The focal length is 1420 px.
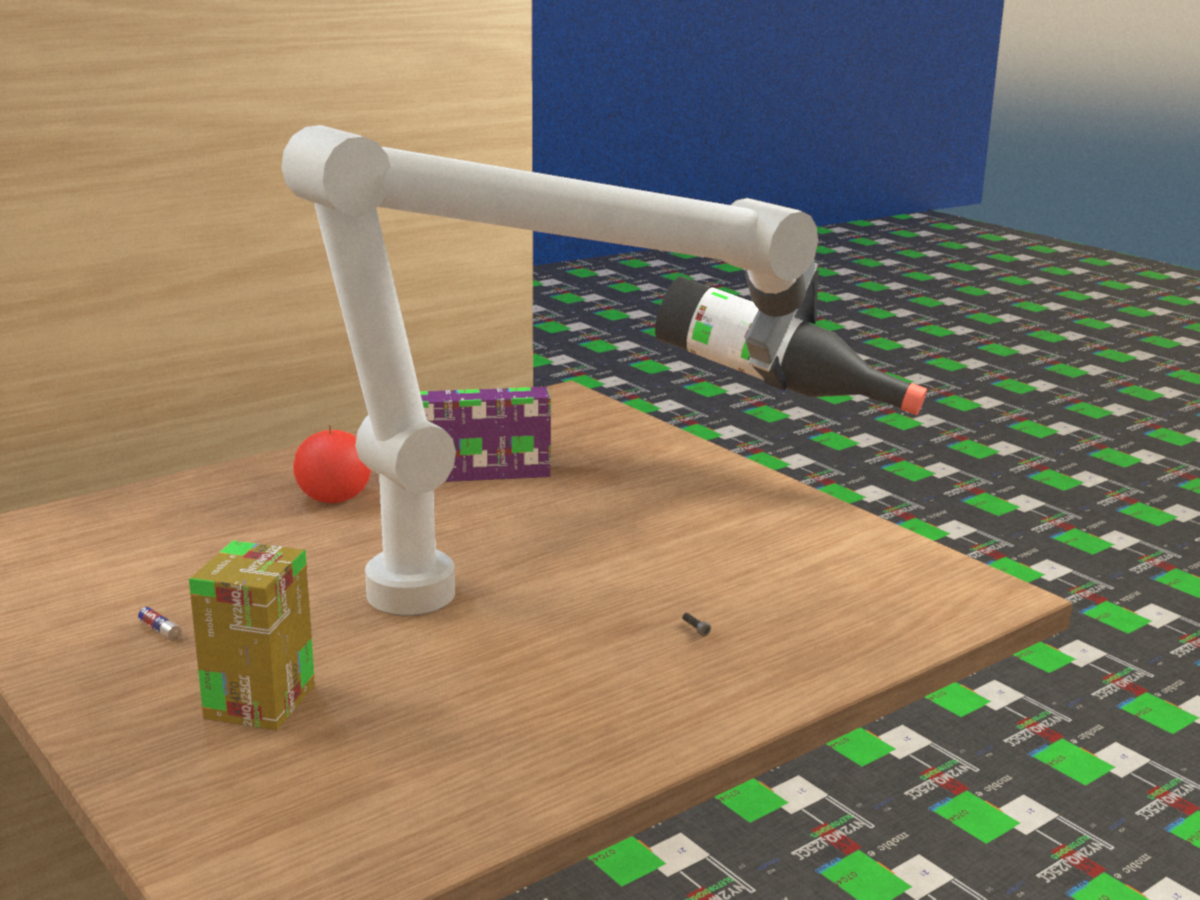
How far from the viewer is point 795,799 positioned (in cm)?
221.2

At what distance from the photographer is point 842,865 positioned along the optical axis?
6.769 ft

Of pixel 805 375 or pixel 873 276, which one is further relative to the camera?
pixel 873 276

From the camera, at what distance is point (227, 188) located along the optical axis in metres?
1.64

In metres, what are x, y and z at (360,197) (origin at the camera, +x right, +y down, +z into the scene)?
(-0.189, -0.200, 1.119)

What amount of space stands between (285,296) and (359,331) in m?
0.58

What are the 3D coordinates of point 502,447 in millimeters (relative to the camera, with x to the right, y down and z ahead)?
(-108, -3, 1567)

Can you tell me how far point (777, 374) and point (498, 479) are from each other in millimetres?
336

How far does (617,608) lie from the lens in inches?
51.26

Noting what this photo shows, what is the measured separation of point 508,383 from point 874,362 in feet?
8.18

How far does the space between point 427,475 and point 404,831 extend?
35.2 centimetres

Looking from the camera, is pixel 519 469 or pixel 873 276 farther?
pixel 873 276

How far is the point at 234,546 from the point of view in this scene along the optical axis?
1126 mm

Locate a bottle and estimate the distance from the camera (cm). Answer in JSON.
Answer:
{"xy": [800, 352], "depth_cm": 152.3}

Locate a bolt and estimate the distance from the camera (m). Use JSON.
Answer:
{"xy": [697, 624], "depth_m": 1.258}

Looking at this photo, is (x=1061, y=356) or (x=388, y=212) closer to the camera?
(x=388, y=212)

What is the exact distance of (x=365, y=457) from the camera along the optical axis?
1.26 metres

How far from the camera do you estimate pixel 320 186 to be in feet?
3.61

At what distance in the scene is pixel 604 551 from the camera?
141.3cm
